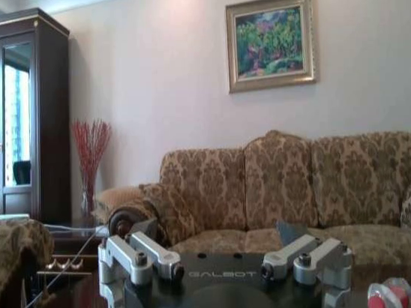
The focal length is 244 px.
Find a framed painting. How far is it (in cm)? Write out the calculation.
Position in the image: (270, 40)
Edge pixels: (227, 45), (313, 38)
Size in the image = √((313 - 227)² + (45 - 38)²) = 86 px
Actual size ≈ 77.5 cm
Distance from the camera = focal length × actual size / size in the image = 244 × 77.5 / 86 = 219.9 cm
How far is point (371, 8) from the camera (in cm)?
210.9
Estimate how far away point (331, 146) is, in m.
1.855
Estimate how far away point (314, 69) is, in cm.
217.0
